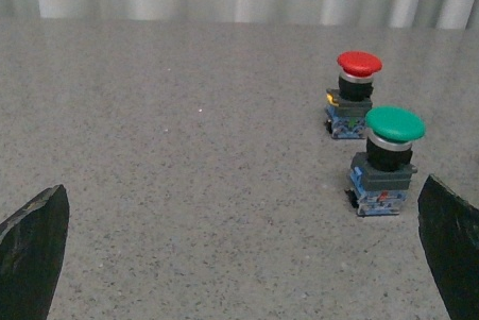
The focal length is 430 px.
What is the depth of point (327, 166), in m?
0.36
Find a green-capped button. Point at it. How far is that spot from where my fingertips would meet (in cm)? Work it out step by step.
Where the fingertips would meet: pixel (240, 183), depth ≈ 10.2 cm
Green-capped button: pixel (394, 123), depth ≈ 27.8 cm
Ahead = object depth - fingertip depth = 27.8 - 10.2 = 17.6 cm
Right of the fingertips ≈ 12.0 cm
Down from the fingertips ≈ -0.7 cm
Distance = √(ahead² + right² + down²) = √(17.6² + 12.0² + (-0.7)²) = 21.3 cm
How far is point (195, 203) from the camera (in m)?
0.32
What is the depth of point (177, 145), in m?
0.38
